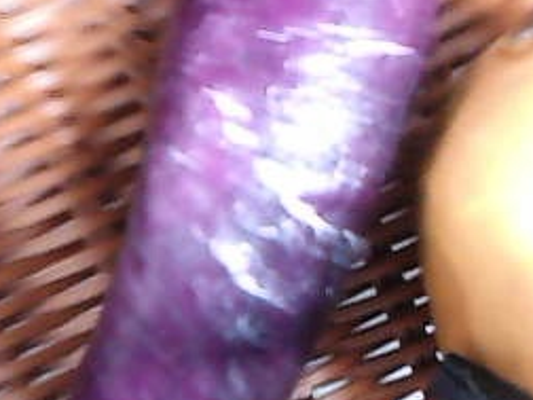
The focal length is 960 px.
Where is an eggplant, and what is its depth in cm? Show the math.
Location: (301, 30)
Edge pixels: (122, 255), (323, 319)
Size in the image = √((323 - 122)² + (319 - 255)²) = 211 px
Physical size ≈ 2.7 cm
Depth = focal length · physical size / size in the image = 960 · 2.7 / 211 = 12.3 cm
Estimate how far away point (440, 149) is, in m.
0.133
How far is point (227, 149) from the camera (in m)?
0.117
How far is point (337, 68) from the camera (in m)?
0.117
